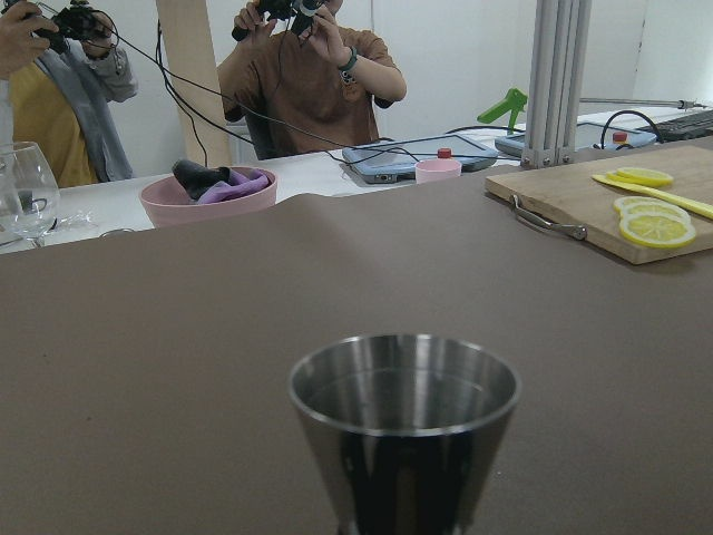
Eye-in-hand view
Question: Is the camera more than 5000 millimetres away from point (439, 30)?
Answer: no

Question: Camera distance of point (479, 252), in mm? Digits only.
Answer: 477

Question: From the camera's point of view, which is nearer: point (250, 264) or point (595, 505)?
Answer: point (595, 505)

